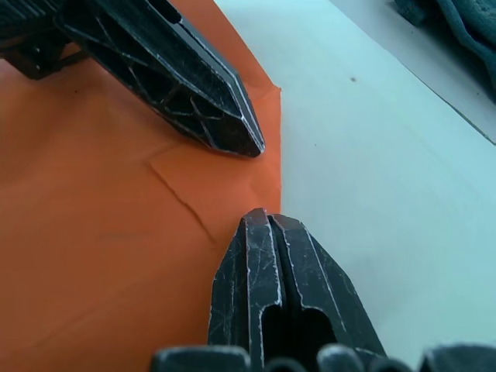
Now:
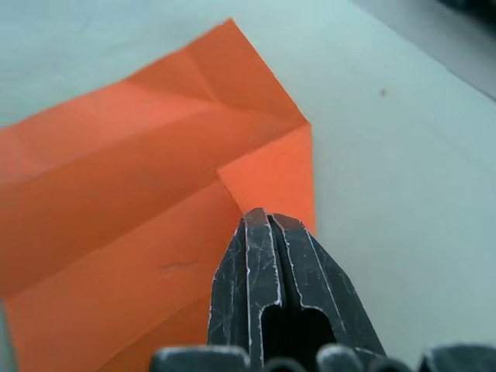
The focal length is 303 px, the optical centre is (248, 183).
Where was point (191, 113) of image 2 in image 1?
hidden
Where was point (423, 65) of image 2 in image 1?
[389, 62]
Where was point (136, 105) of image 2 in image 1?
hidden
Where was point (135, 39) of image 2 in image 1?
out of view
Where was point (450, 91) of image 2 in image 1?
[412, 90]
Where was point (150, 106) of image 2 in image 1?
hidden
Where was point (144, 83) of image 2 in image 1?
hidden
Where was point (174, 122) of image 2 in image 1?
hidden
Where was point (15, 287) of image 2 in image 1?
out of view
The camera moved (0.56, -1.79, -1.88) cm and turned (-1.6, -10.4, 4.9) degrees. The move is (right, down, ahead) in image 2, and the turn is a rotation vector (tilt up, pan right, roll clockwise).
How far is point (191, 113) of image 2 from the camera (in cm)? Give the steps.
In image 1: hidden, so can't triangulate
Depth ≈ 14.2 cm
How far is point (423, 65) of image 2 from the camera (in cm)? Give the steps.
In image 1: (389, 62)
Lens distortion: small
With the camera's turn undone = (389, 62) rotated by (1.6, 10.4, -4.9) degrees = (452, 23)
Parallax in y = 23 − 65 = -42 px
Pixels from centre = 23 − 183 = -160 px
Depth = (focal length × move down − pixels from centre × move ahead) ÷ parallax = (303 × (-1.79) − (-160) × (-1.88)) ÷ (-42) = (-542.37 − 300.8) ÷ (-42) = -843.17 ÷ (-42) = 20.1 cm
